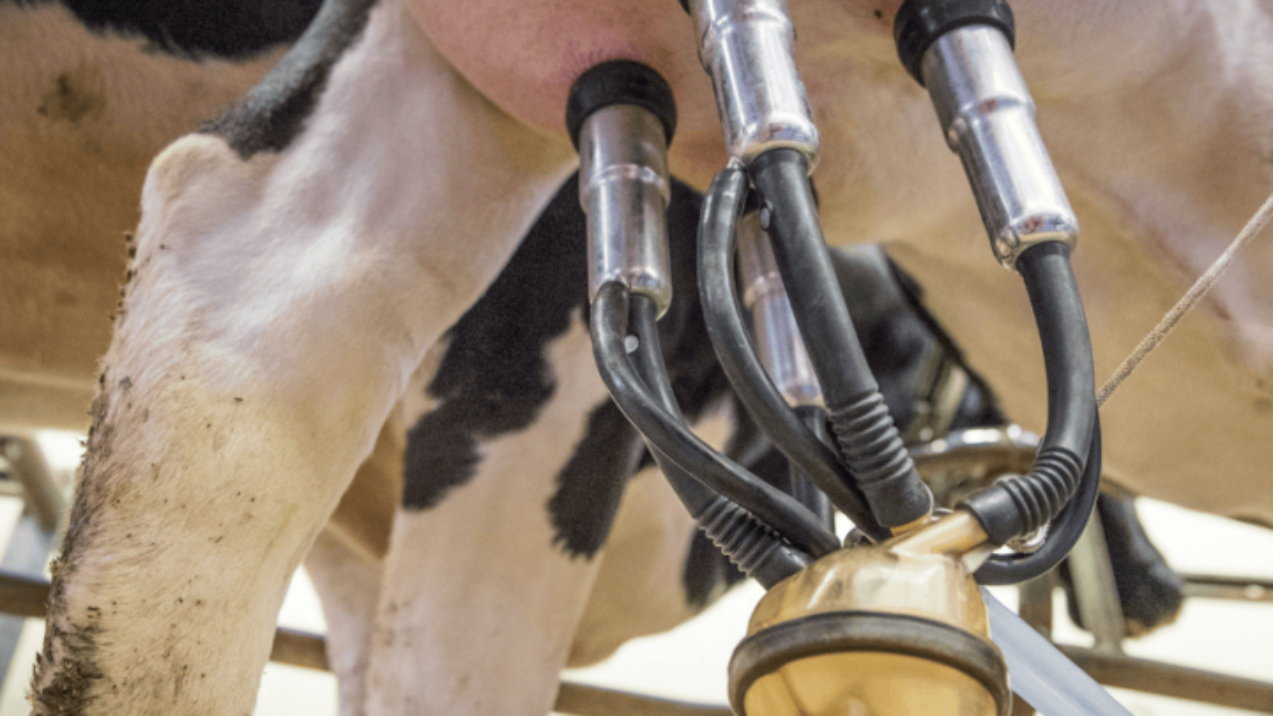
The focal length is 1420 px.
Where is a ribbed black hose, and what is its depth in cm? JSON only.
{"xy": [835, 343], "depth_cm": 78.9}
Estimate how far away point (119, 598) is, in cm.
101.0
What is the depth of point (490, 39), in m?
1.127
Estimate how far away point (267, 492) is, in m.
1.074
